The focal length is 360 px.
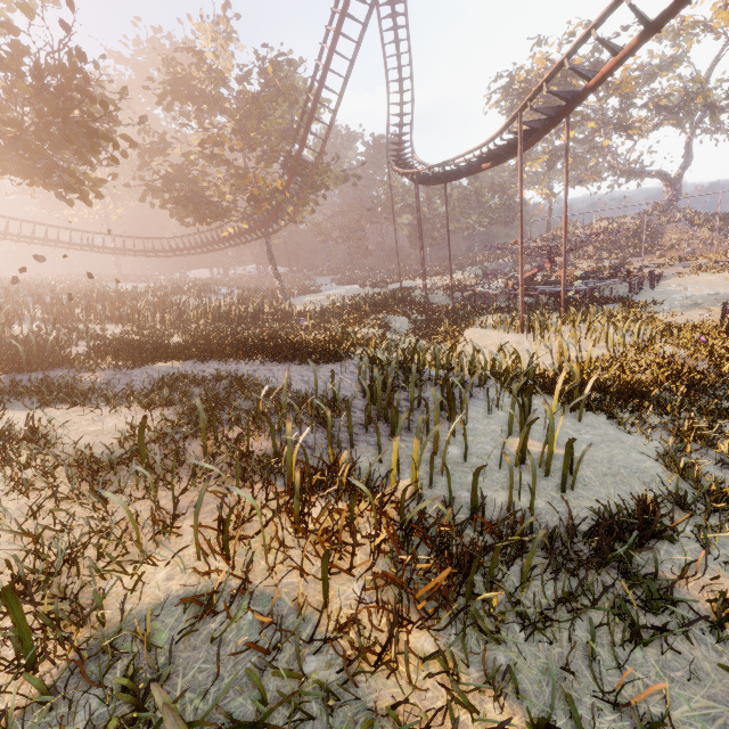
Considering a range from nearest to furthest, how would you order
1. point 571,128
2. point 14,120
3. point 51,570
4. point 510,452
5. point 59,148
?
1. point 51,570
2. point 510,452
3. point 14,120
4. point 59,148
5. point 571,128

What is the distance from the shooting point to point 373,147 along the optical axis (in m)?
76.4

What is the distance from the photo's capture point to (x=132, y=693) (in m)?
2.47

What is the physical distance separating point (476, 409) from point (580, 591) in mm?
4454

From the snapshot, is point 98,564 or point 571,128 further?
point 571,128

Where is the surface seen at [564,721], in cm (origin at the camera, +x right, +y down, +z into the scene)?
(126, 226, 230)

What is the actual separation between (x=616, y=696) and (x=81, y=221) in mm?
96141

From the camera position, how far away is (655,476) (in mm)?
5020

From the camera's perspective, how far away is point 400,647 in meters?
2.75

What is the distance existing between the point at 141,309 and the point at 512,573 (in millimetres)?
23525

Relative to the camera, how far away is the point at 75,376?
361 inches

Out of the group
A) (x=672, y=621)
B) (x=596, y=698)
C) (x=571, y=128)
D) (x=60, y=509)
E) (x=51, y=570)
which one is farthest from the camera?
(x=571, y=128)

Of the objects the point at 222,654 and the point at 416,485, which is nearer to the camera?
the point at 222,654

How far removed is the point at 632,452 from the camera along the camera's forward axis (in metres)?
5.65

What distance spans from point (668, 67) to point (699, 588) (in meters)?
64.7

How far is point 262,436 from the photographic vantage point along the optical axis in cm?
641

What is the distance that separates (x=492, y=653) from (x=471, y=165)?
80.6 ft

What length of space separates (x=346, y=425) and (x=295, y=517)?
2.82 m

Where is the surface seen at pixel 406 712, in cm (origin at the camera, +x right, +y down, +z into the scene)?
(27, 223, 234)

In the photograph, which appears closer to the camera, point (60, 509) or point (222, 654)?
point (222, 654)

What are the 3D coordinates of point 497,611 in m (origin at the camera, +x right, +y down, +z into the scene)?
(1.11, 2.07, 3.05)

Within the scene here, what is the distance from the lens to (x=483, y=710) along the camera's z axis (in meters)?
2.35

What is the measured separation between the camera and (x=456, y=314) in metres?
26.3
